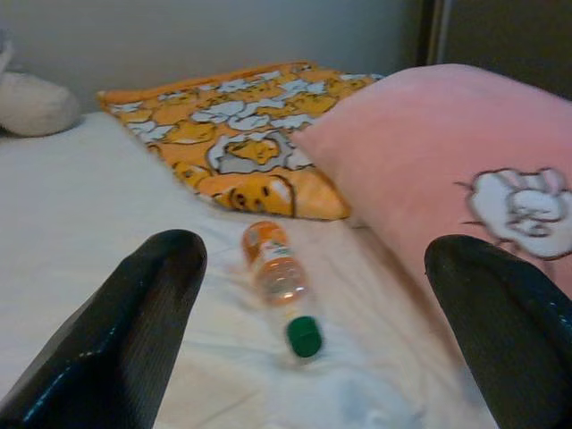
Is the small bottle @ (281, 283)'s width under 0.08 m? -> Yes.
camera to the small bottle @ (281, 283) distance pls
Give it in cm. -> About 37.4 cm.
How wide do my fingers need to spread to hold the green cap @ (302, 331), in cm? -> About 2.6 cm.
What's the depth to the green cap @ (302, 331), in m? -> About 0.299 m.
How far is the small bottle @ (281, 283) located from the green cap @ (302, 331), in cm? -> About 8.2 cm.
